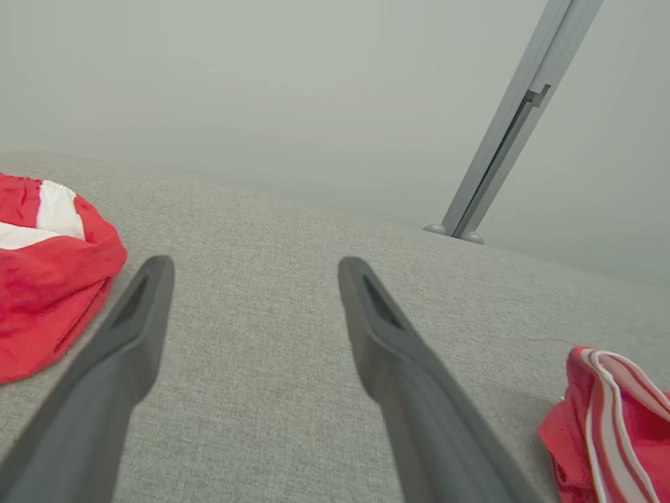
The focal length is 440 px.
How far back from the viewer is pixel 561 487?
0.798 ft

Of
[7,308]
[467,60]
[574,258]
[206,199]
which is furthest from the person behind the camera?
[574,258]

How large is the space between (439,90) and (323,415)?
573 mm

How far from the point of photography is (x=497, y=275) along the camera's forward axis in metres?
0.440

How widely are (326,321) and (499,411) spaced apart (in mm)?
119

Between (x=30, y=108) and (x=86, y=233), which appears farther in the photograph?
(x=30, y=108)

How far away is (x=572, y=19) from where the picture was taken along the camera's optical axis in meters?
0.632

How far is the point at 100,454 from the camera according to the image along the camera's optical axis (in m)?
0.060

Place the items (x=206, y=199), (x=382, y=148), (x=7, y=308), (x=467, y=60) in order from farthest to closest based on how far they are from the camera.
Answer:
(x=382, y=148) → (x=467, y=60) → (x=206, y=199) → (x=7, y=308)

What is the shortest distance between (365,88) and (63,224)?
52.9 cm

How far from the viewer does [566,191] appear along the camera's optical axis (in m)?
0.771

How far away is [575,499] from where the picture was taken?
23.5 cm

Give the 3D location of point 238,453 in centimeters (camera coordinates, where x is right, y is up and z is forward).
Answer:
(-4.9, -10.2, 21.6)

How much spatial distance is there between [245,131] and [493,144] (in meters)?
0.401

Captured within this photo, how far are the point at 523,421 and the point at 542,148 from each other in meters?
0.563

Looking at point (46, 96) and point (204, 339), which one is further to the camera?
point (46, 96)

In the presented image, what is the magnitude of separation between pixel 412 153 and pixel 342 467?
589mm

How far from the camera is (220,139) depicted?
723 mm

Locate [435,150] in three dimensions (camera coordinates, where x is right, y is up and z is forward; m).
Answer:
(0.160, 0.164, 0.733)

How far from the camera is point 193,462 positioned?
206 millimetres

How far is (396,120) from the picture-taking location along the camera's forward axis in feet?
2.314

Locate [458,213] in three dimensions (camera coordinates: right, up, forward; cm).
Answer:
(21.1, 6.6, 79.8)

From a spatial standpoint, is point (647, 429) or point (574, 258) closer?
point (647, 429)
